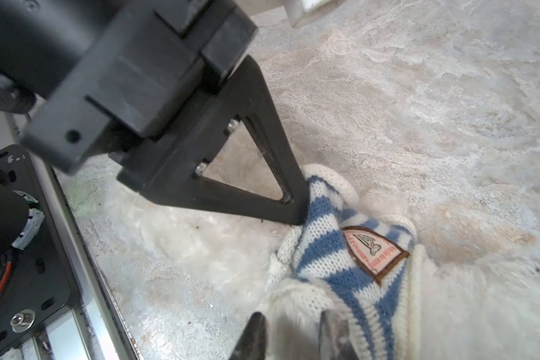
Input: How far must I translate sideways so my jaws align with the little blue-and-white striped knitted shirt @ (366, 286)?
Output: 0.040 metres right
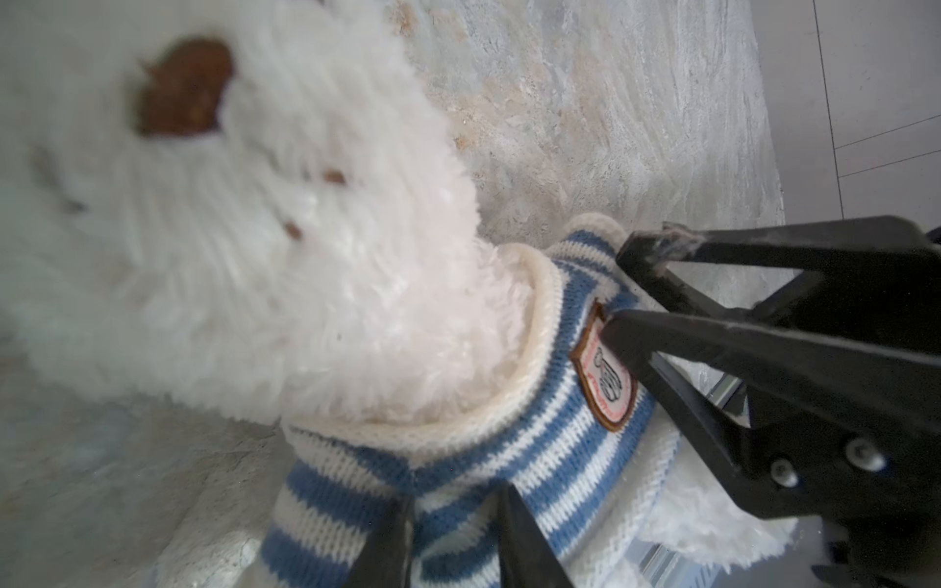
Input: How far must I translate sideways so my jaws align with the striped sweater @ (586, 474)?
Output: 0.041 metres right
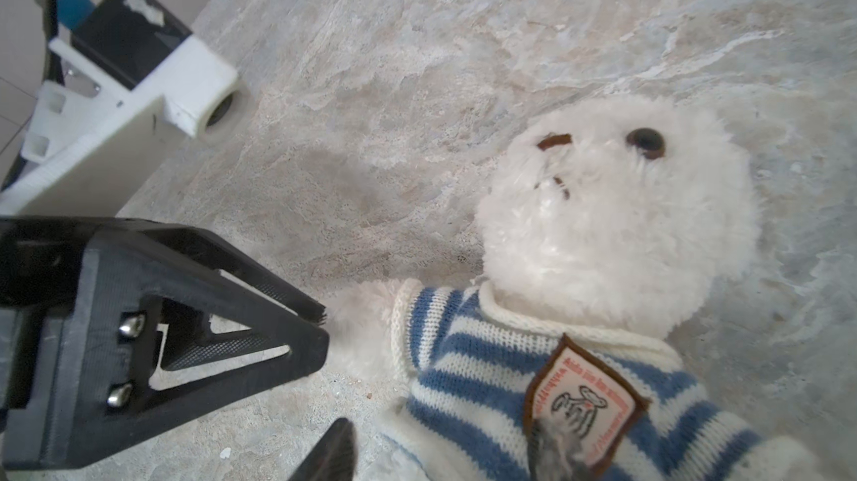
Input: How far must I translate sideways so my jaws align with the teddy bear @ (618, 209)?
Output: 0.072 metres right
